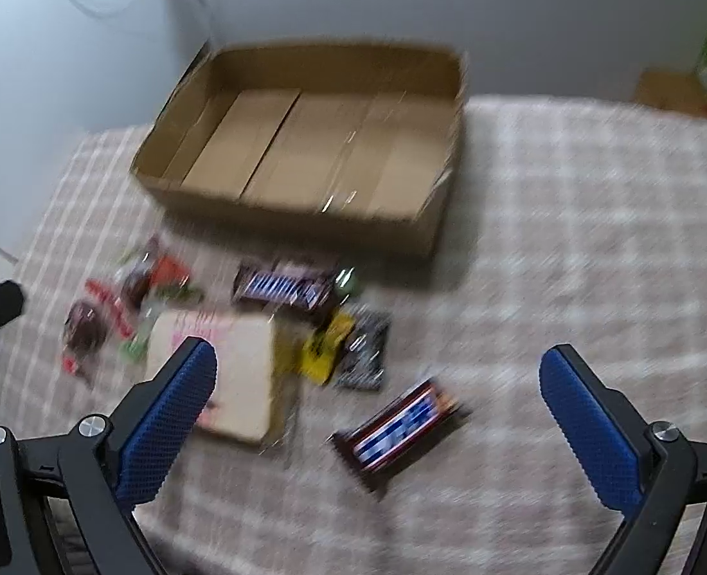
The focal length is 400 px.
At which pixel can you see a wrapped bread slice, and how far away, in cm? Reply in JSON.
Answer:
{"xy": [237, 379], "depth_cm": 23.1}

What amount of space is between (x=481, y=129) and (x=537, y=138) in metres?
0.050

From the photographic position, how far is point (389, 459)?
0.211 m

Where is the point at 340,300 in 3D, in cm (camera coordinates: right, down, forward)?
(-0.9, 0.9, 27.0)

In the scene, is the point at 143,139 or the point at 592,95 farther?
the point at 592,95

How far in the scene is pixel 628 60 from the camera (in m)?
0.575

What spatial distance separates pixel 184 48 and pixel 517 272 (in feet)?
2.562

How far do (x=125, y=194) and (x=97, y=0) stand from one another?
38.5cm

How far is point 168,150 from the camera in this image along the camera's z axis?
325 millimetres

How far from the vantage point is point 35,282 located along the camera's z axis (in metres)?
0.361

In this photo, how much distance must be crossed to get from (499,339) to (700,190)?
228mm

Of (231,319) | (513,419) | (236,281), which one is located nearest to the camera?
(513,419)

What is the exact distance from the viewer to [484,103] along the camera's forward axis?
315 millimetres

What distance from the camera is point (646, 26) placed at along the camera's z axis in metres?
0.483

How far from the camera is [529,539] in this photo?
0.186m

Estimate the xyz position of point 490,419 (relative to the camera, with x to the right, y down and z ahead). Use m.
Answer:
(0.081, 0.082, 0.222)

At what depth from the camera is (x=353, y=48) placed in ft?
0.974

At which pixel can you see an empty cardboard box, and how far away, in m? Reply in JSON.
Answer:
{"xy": [404, 228], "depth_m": 0.223}

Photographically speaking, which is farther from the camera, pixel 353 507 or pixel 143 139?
pixel 143 139
